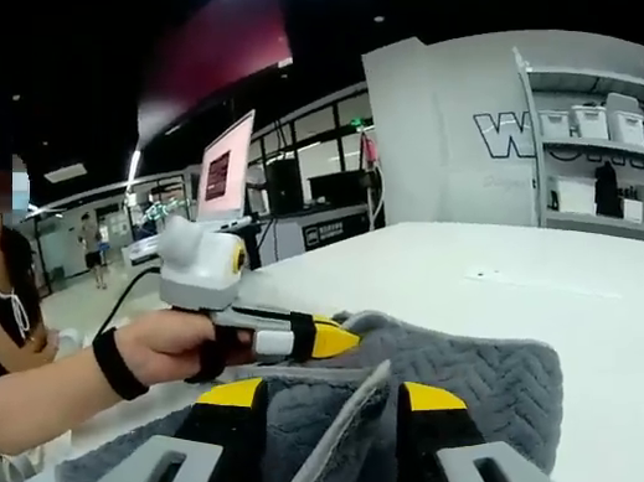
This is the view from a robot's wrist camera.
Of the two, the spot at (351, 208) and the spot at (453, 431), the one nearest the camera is the spot at (453, 431).
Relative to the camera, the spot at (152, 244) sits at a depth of 43.1 centimetres.
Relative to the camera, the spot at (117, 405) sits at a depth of 16.7 centimetres.
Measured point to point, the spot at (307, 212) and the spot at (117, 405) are 231.1 centimetres apart.
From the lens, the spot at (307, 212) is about 243.5 centimetres away.
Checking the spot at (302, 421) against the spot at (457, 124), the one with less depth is the spot at (302, 421).
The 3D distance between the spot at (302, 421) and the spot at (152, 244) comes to 45.4 centimetres.
